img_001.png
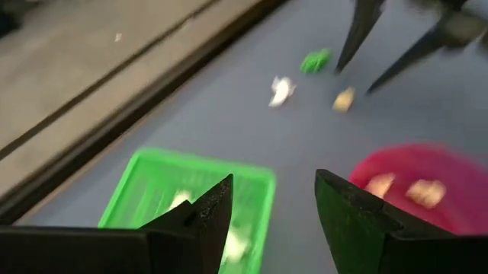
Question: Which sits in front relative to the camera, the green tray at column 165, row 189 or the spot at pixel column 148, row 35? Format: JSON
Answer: {"result": "green tray at column 165, row 189"}

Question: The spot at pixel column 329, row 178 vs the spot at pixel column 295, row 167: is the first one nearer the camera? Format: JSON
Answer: {"result": true}

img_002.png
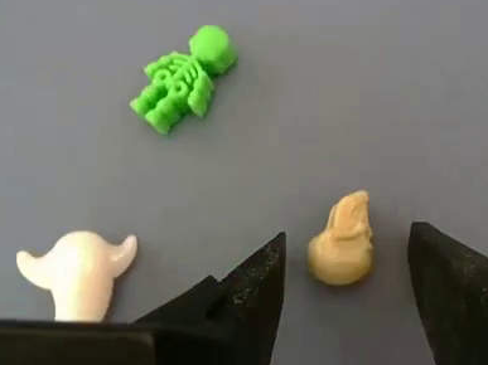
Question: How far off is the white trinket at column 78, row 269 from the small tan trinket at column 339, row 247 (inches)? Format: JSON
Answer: {"result_in": 2.5}

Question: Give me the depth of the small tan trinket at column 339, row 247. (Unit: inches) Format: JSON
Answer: {"result_in": 3.8}

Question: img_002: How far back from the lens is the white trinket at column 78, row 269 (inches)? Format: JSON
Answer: {"result_in": 4.2}

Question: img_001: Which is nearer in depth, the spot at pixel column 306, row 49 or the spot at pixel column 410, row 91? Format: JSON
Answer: {"result": "spot at pixel column 410, row 91"}

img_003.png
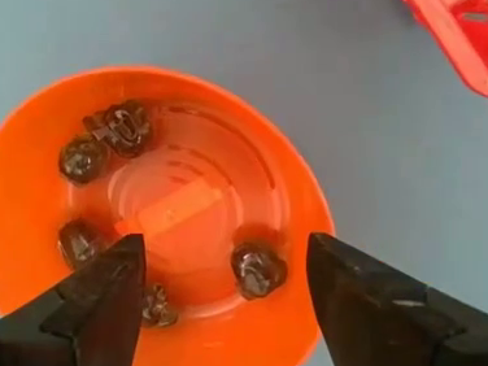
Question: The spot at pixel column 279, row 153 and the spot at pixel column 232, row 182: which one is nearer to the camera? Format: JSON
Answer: {"result": "spot at pixel column 279, row 153"}

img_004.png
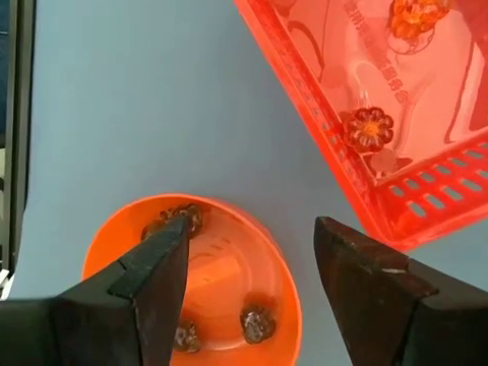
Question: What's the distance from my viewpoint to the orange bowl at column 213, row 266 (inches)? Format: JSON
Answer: {"result_in": 8.0}

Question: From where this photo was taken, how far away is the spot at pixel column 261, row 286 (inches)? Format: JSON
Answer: {"result_in": 7.7}

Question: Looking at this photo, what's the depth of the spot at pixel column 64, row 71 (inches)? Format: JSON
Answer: {"result_in": 8.4}

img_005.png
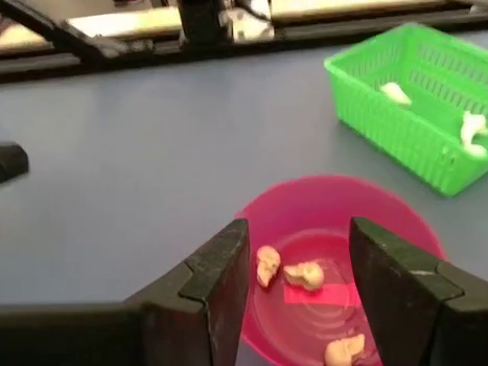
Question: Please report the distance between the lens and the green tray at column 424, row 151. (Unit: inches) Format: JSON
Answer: {"result_in": 9.1}

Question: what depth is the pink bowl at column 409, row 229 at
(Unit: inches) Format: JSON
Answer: {"result_in": 7.5}

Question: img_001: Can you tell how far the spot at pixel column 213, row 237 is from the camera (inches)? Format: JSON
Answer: {"result_in": 2.9}

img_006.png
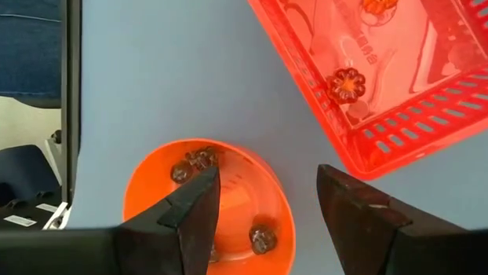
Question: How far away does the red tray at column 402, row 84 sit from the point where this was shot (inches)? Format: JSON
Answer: {"result_in": 6.3}

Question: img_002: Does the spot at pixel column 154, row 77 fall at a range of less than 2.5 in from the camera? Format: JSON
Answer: {"result": false}

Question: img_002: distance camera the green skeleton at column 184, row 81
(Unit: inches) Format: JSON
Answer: {"result_in": 4.7}

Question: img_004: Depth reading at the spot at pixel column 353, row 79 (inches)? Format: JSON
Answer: {"result_in": 6.9}

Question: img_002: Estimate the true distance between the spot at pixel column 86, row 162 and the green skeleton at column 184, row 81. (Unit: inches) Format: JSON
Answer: {"result_in": 1.5}

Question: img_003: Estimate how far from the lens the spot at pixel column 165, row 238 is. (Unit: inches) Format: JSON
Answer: {"result_in": 6.6}

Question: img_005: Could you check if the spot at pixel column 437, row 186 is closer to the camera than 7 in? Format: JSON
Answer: {"result": false}

